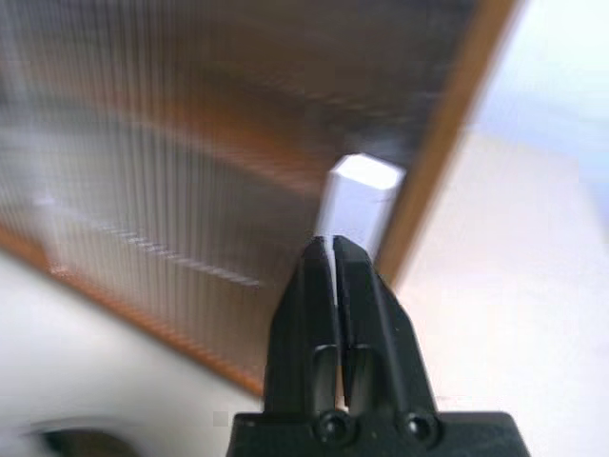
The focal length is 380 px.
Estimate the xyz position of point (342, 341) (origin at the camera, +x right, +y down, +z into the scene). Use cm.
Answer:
(0.8, 2.2, 7.3)

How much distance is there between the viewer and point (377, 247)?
0.116m

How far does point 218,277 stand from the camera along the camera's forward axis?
162 millimetres

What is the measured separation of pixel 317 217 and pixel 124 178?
0.090m

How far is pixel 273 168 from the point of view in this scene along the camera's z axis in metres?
0.118

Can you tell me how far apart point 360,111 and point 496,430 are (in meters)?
0.077

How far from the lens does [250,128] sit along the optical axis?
11.7 cm

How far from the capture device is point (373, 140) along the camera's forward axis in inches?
4.02

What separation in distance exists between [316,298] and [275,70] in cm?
6.5

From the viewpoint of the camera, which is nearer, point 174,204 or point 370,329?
point 370,329

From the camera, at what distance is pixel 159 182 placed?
148 mm

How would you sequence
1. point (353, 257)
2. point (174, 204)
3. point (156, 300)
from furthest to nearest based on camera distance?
point (156, 300) → point (174, 204) → point (353, 257)

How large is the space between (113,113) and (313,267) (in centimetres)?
10.5

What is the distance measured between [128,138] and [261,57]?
0.069 meters

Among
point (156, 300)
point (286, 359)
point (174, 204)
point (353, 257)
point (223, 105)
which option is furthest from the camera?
point (156, 300)

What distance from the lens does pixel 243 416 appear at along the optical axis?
6.0 centimetres

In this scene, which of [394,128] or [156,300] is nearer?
[394,128]

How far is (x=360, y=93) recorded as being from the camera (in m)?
0.098

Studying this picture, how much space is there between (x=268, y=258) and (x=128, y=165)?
6.9 centimetres

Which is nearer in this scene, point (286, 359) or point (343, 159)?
point (286, 359)

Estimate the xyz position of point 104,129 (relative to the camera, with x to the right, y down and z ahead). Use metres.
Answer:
(-0.077, -0.039, 0.147)

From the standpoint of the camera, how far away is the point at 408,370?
6.6 cm

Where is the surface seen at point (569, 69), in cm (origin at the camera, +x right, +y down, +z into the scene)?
(36.1, -21.1, 49.4)
